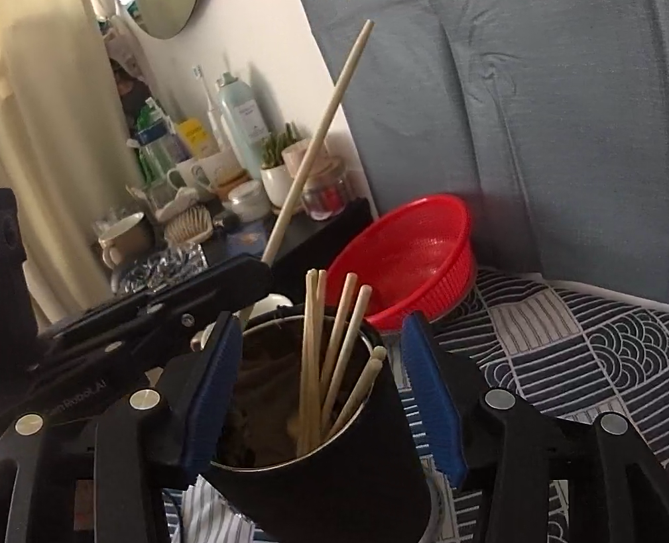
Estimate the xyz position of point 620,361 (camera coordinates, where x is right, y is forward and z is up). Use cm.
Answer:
(23.9, 27.7, -8.3)

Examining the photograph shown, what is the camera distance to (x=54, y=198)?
0.78 meters

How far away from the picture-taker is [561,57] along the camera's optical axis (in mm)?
247

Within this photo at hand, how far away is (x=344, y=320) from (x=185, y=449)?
4.95 inches

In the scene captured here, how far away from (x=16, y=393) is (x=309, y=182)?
1.502 ft

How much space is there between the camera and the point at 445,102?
1.188ft

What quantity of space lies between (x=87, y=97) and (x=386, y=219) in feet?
2.65

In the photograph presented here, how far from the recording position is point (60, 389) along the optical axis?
0.326 feet

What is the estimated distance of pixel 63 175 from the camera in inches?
31.30

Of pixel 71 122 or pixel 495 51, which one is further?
pixel 71 122

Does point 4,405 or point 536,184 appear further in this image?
point 536,184

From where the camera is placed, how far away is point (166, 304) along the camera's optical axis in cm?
14.7

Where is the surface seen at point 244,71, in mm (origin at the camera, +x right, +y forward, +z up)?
(-143, 587, 317)

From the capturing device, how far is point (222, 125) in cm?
66.1

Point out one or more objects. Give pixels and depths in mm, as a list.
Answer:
- black cup (331,475): 145 mm

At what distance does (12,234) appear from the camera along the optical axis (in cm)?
15.4

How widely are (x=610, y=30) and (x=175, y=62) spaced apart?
2.651 feet

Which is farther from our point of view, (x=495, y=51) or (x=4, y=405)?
(x=495, y=51)
